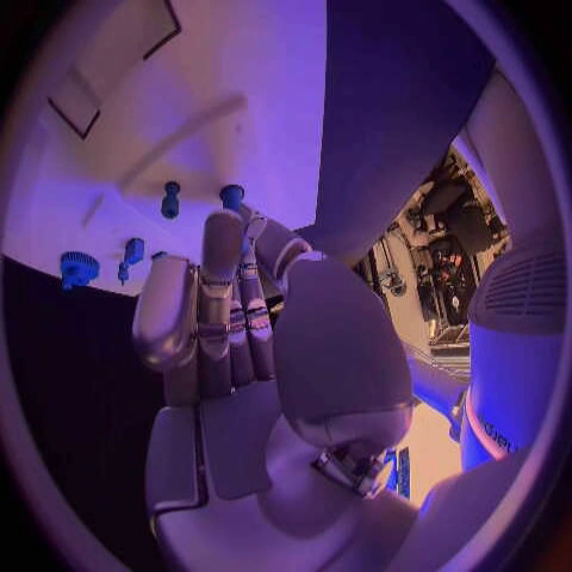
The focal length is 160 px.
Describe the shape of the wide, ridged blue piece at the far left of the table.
Round, like a gear
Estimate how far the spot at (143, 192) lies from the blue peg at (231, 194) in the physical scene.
7.3cm.
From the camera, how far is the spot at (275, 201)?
15.9cm.
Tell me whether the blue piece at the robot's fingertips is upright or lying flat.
Upright
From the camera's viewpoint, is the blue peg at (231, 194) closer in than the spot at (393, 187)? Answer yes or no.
Yes.
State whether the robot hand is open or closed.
Partly closed, in a pinch
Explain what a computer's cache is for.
A cache keeps frequently used data close at hand so that it can be accessed more quickly.
